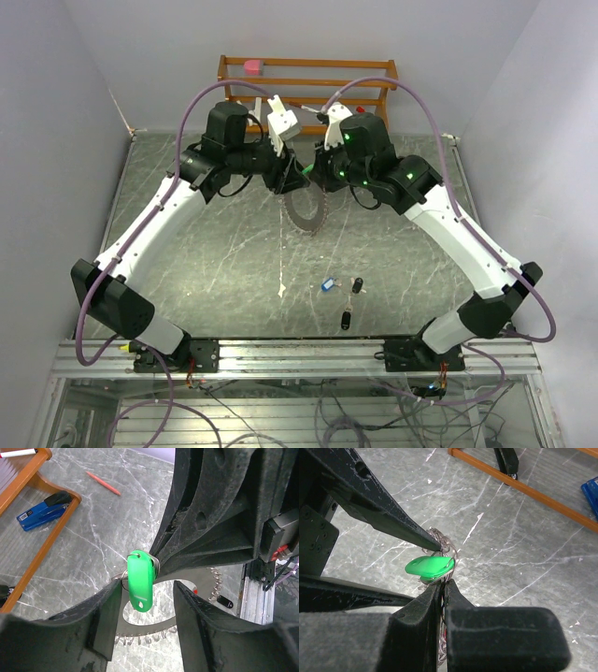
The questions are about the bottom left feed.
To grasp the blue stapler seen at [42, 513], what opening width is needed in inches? 2.1
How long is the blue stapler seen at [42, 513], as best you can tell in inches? 5.9
